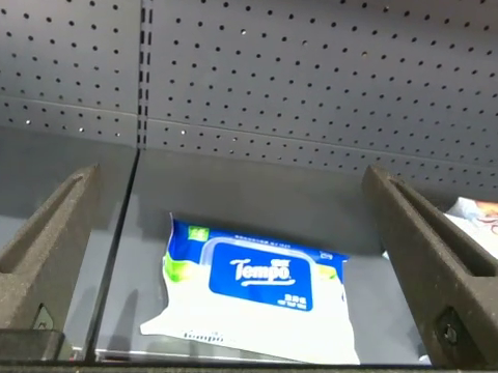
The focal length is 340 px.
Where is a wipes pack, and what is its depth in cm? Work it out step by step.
Pixel: (258, 300)
Edges: (164, 277), (346, 309)
Size in the image = √((346 - 164)² + (309 - 277)²) = 185 px
Real size ≈ 17.4 cm
Depth = focal length × real size / size in the image = 340 × 17.4 / 185 = 32.0 cm
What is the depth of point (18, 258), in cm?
8.2
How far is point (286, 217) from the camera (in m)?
0.450
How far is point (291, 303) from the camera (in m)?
0.303
